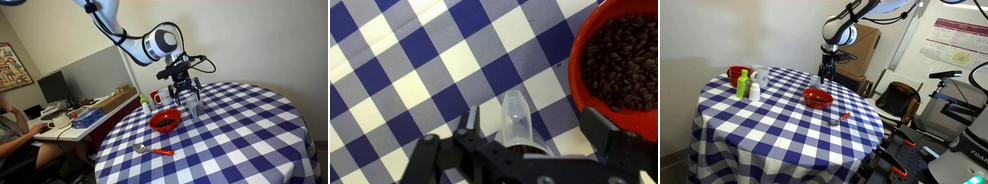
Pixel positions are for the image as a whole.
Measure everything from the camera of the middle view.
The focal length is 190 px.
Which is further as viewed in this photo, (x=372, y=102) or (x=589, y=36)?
(x=372, y=102)

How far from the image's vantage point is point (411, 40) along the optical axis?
0.253 metres

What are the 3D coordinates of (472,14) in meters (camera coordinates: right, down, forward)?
(-0.027, -0.100, 0.239)

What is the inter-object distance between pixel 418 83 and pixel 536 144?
17.9 cm

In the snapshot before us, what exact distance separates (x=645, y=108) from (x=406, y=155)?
1.060ft

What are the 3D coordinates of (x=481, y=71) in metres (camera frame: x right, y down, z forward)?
(-0.016, -0.028, 0.249)

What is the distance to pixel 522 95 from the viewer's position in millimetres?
248

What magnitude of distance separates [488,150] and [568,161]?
0.131 ft

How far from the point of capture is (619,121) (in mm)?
219

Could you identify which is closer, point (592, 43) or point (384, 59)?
point (592, 43)

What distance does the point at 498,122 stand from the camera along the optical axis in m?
0.257

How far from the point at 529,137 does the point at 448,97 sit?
0.133 metres

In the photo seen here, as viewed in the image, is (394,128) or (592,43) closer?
(592,43)

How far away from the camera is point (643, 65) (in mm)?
202

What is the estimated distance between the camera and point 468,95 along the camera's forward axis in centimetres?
25.6

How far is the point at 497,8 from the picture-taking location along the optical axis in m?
0.235

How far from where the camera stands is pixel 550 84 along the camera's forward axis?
24.2 cm

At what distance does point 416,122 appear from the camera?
271 millimetres

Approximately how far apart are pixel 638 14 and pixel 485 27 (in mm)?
172

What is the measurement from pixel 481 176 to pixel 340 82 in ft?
0.935

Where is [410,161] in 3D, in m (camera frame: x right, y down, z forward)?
(-0.041, 0.034, 0.093)
